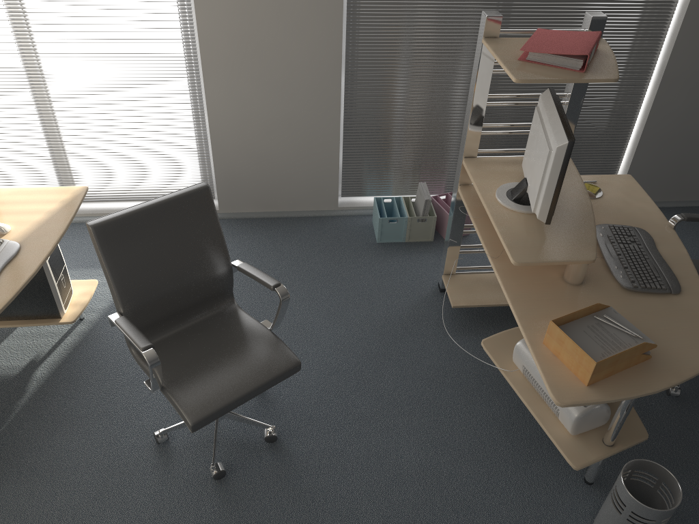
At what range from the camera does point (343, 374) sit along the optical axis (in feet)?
9.93

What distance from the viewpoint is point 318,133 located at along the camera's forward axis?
3.77 metres

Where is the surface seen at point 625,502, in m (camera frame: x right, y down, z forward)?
(1.00, 0.87, 2.19)

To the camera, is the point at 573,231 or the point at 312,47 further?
the point at 312,47

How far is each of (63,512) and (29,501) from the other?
159 mm

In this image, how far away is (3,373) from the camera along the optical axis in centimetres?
296

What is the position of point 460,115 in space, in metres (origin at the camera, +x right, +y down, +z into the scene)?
(0.71, -0.93, 3.86)

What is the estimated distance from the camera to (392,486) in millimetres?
2551

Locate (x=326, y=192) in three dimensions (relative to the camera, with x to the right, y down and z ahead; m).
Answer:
(-0.15, -0.47, 4.04)

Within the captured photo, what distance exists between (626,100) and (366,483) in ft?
9.68

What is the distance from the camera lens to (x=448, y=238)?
10.8 ft

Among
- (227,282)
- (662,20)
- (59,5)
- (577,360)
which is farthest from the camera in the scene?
(662,20)

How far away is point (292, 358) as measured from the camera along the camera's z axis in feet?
7.80

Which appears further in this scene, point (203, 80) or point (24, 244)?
point (203, 80)

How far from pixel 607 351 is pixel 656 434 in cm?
101

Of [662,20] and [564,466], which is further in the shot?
[662,20]

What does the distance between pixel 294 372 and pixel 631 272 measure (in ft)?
4.78

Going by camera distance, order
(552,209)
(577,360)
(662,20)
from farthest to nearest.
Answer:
1. (662,20)
2. (552,209)
3. (577,360)

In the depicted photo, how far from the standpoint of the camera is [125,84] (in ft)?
11.6

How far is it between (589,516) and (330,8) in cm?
279

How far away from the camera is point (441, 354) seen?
316 centimetres

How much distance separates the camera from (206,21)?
3292mm

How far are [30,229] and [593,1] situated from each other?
10.6 ft
